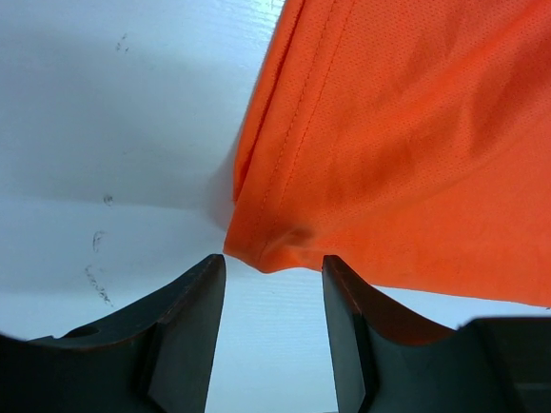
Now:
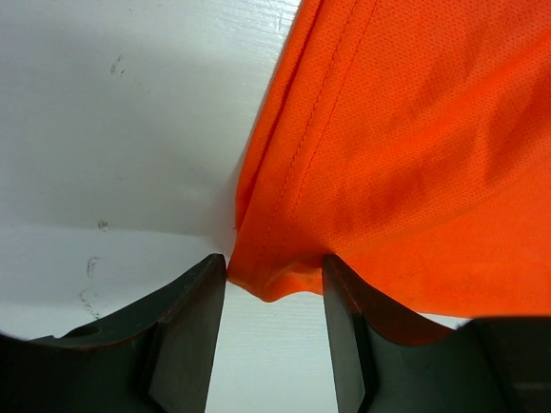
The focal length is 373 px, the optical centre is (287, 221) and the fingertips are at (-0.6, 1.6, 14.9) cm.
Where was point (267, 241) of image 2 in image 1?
[262, 213]
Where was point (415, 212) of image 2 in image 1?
[404, 184]
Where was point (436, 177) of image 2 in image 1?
[423, 151]
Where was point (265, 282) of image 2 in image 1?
[262, 252]
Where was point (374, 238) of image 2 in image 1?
[365, 211]
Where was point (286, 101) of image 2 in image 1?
[280, 77]
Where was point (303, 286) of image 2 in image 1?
[299, 261]
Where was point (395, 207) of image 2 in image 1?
[384, 180]
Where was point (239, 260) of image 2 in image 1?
[236, 232]
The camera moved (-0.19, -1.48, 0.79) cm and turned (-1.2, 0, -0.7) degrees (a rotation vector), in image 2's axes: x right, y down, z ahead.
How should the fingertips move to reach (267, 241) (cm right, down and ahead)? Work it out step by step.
Same point in image 1: (262, 213)
Lens distortion: small
With the camera's turn undone = (262, 213) rotated by (1.2, 0, 0.7) degrees = (262, 205)
Disparity in y = 205 − 241 = -36 px
Pixels from centre = 205 − 221 = -16 px
Depth = (focal length × move down − pixels from centre × move ahead) ÷ disparity = (373 × (-1.48) − (-16) × 0.79) ÷ (-36) = (-552.04 − (-12.64)) ÷ (-36) = -539.4 ÷ (-36) = 15.0 cm
Right of the camera = (x − centre x) × depth ÷ focal length = (267 − 287) × 15.0 ÷ 373 = -0.8 cm
Down from the camera = (y − centre y) × depth ÷ focal length = (241 − 221) × 15.0 ÷ 373 = 0.8 cm
Offset = (right, down, depth) − fingertips = (-0.8, 0.8, 15.0) − (-0.6, 1.6, 14.9) = (-0.2, -0.8, 0.1) cm
Between the fingers? maybe
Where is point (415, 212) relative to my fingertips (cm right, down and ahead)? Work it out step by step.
Same point in image 1: (404, 184)
Lens distortion: small
With the camera's turn undone = (404, 184) rotated by (1.2, 0, 0.7) degrees = (405, 178)
Disparity in y = 178 − 212 = -34 px
Pixels from centre = 178 − 221 = -43 px
Depth = (focal length × move down − pixels from centre × move ahead) ÷ disparity = (373 × (-1.48) − (-43) × 0.79) ÷ (-34) = (-552.04 − (-33.97)) ÷ (-34) = -518.07 ÷ (-34) = 15.2 cm
Right of the camera = (x − centre x) × depth ÷ focal length = (415 − 287) × 15.2 ÷ 373 = 5.2 cm
Down from the camera = (y − centre y) × depth ÷ focal length = (212 − 221) × 15.2 ÷ 373 = -0.4 cm
Offset = (right, down, depth) − fingertips = (5.2, -0.4, 15.2) − (-0.6, 1.6, 14.9) = (5.8, -2.0, 0.3) cm
Between the fingers? no
